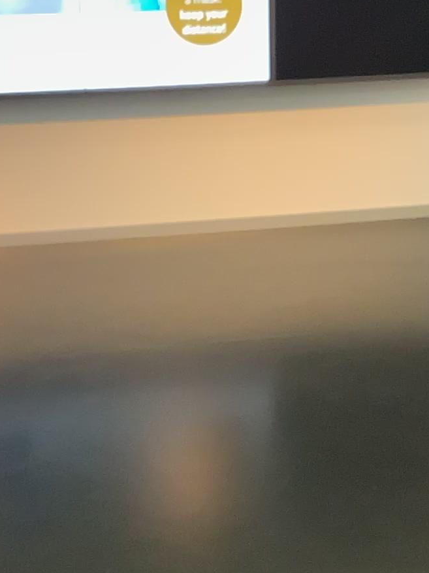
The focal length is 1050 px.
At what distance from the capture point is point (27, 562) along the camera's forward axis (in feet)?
9.21

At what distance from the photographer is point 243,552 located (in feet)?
9.29

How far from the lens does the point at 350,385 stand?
3.93 m

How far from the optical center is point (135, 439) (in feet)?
11.6

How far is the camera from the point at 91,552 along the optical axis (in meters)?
2.85

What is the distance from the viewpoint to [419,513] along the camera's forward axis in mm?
3013

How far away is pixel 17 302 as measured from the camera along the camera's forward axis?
4.98 metres

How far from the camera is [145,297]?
16.3ft
